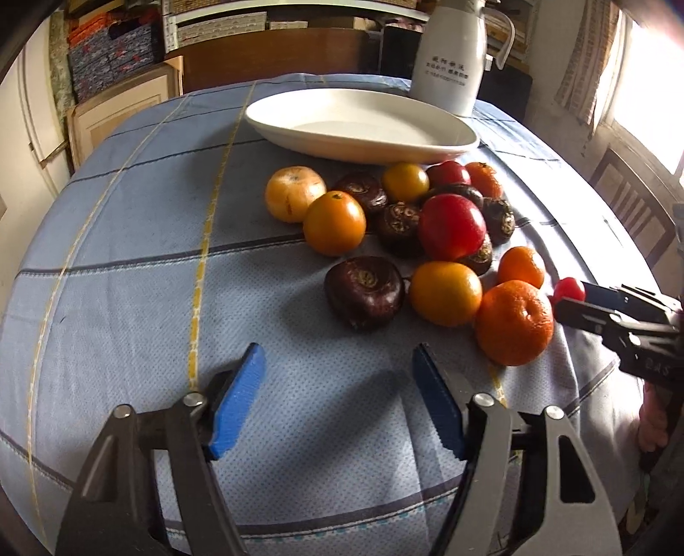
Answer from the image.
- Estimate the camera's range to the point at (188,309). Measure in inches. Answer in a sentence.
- The point at (188,309) has a depth from the camera of 5.3 inches.
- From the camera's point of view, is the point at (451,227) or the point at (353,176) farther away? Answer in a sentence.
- Between the point at (451,227) and the point at (353,176), the one that lies farther from the camera is the point at (353,176).
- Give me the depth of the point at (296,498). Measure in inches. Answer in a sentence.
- Along the camera's viewing axis, the point at (296,498) is 3.3 inches out.
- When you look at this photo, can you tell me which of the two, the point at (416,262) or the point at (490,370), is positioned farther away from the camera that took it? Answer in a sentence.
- Of the point at (416,262) and the point at (490,370), the more distant from the viewpoint is the point at (416,262).
